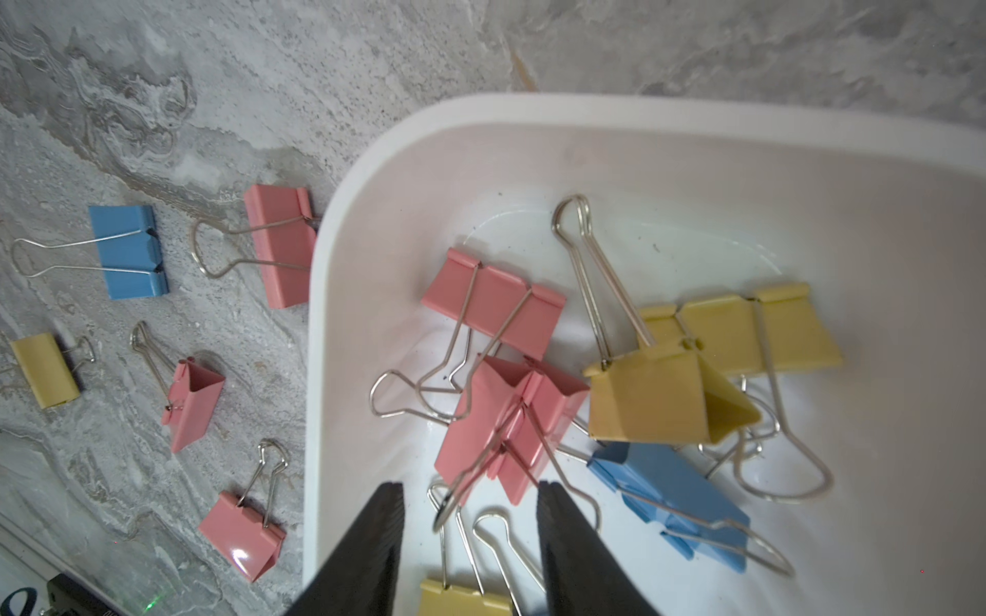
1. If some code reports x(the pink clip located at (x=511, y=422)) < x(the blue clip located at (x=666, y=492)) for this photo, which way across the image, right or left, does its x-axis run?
Right.
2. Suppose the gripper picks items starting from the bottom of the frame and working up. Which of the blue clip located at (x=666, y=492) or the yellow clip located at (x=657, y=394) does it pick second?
The yellow clip.
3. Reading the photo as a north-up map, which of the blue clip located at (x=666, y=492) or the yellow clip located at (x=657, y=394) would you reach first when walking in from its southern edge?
The blue clip.
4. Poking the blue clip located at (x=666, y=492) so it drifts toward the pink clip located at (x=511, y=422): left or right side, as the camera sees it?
Right.
